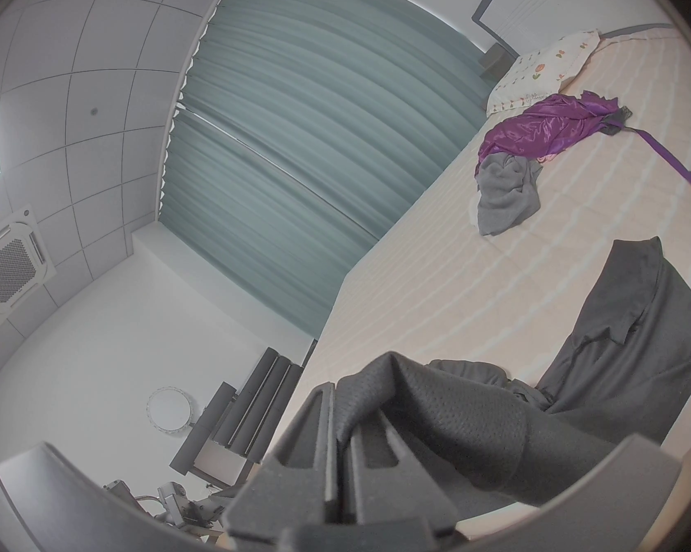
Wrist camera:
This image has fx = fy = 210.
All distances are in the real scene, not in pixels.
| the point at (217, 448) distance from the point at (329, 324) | 1.90m |
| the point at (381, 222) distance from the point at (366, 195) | 0.25m |
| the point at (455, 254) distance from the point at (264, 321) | 2.47m |
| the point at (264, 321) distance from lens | 2.54m |
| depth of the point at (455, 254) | 0.55m |
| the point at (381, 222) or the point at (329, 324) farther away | the point at (381, 222) |
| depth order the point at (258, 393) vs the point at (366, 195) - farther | the point at (258, 393) |
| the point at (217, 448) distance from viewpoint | 1.55m |
